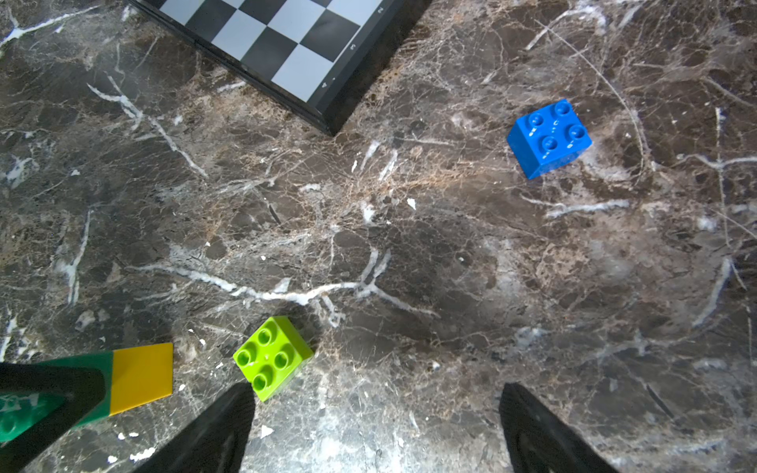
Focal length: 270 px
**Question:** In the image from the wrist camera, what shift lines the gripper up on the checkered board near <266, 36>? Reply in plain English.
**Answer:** Needs 80 millimeters left and 126 millimeters up to point at the checkered board.

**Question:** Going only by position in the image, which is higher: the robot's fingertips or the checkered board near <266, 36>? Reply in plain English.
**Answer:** In the image, the checkered board near <266, 36> appears higher than the robot's fingertips.

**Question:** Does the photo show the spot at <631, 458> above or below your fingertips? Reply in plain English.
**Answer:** In the photo, the spot at <631, 458> is below the fingertips.

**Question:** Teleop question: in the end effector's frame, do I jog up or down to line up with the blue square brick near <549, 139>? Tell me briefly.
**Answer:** Move the gripper up.

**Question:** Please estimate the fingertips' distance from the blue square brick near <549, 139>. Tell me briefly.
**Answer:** That's about 162 millimeters.

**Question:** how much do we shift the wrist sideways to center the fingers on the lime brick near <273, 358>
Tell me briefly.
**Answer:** Should be 59 millimeters left.

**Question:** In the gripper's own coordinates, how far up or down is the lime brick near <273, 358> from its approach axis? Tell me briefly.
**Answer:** The gripper should go 36 millimeters down.

